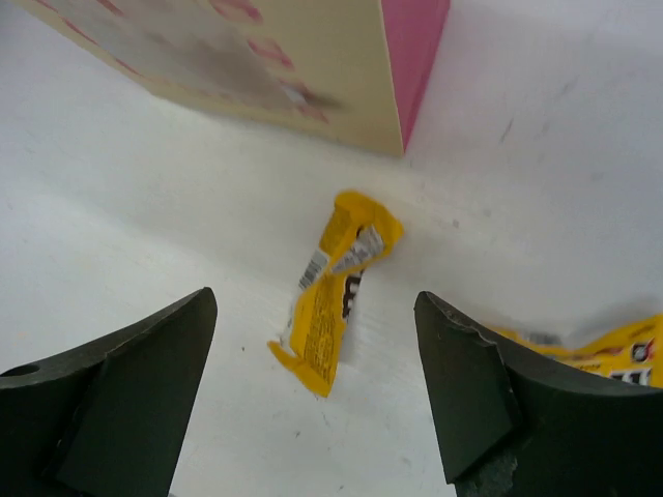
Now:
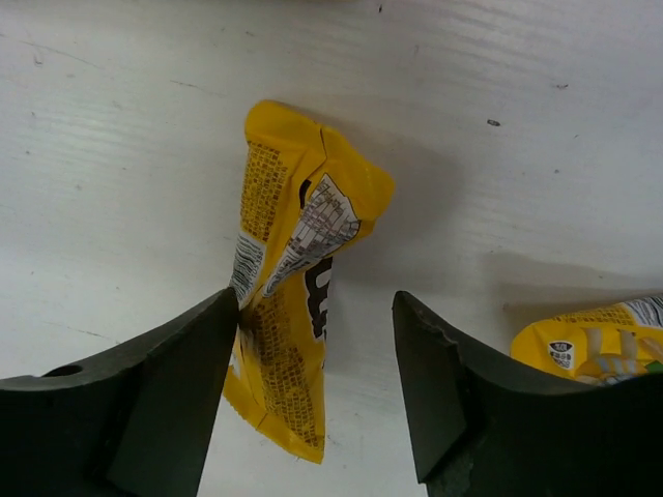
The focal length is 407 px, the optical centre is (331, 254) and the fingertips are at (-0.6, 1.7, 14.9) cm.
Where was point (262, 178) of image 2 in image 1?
[338, 223]
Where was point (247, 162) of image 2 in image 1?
[331, 215]
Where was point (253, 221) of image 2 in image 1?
[326, 243]
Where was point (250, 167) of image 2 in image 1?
[332, 218]
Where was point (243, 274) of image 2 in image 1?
[311, 273]
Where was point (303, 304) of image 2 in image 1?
[341, 295]
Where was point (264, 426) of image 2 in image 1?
[297, 370]
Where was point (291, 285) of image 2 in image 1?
[339, 279]
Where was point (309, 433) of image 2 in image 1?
[326, 371]
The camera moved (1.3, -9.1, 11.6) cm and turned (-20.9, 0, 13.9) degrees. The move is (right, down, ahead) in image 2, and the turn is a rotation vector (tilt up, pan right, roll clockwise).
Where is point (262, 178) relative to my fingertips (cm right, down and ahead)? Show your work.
In image 1: (338, 223)
Lens distortion: small
With the camera's turn undone = (338, 223) rotated by (20.9, 0, -13.9) degrees = (311, 63)
Disparity in y = 63 - 178 = -115 px
Pixels from centre = 63 - 254 = -191 px
Depth = (focal length · move down - pixels from centre · move ahead) / disparity = (407 · (-9.1) - (-191) · 11.6) / (-115) = (-3703.7 - (-2215.6)) / (-115) = -1488.1 / (-115) = 12.9 cm
Right of the camera = (x - centre x) · depth / focal length = (262 - 331) · 12.9 / 407 = -2.2 cm
Down from the camera = (y - centre y) · depth / focal length = (178 - 254) · 12.9 / 407 = -2.4 cm
From the fingertips = (right, down, depth) - fingertips = (-2.2, -2.4, 12.9) - (-0.6, 1.7, 14.9) = (-1.6, -4.1, -2.0) cm
Would the fingertips close on that exact spot? no
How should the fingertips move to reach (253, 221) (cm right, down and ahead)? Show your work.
In image 1: (326, 243)
Lens distortion: small
With the camera's turn undone = (326, 243) rotated by (20.9, 0, -13.9) degrees = (304, 89)
Disparity in y = 89 - 221 = -132 px
Pixels from centre = 89 - 254 = -165 px
Depth = (focal length · move down - pixels from centre · move ahead) / disparity = (407 · (-9.1) - (-165) · 11.6) / (-132) = (-3703.7 - (-1914)) / (-132) = -1789.7 / (-132) = 13.6 cm
Right of the camera = (x - centre x) · depth / focal length = (253 - 331) · 13.6 / 407 = -2.6 cm
Down from the camera = (y - centre y) · depth / focal length = (221 - 254) · 13.6 / 407 = -1.1 cm
From the fingertips = (right, down, depth) - fingertips = (-2.6, -1.1, 13.6) - (-0.6, 1.7, 14.9) = (-2.0, -2.8, -1.3) cm
Would the fingertips close on that exact spot? no
